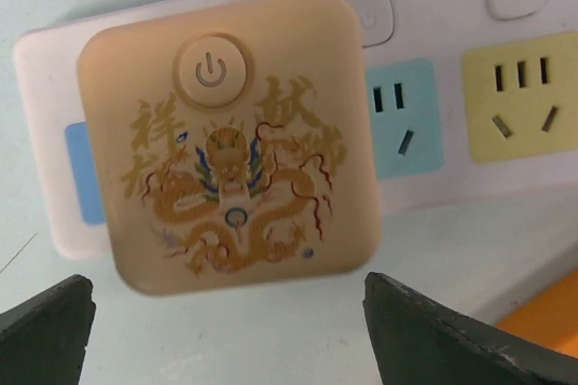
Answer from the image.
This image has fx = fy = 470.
Operator: Check: the white plastic power strip near (449, 12) lies to the left of the end effector? (yes/no)
Robot: No.
Operator: would 10 cm of forward travel leave the gripper short of the white plastic power strip near (449, 12)
(yes/no)
Robot: No.
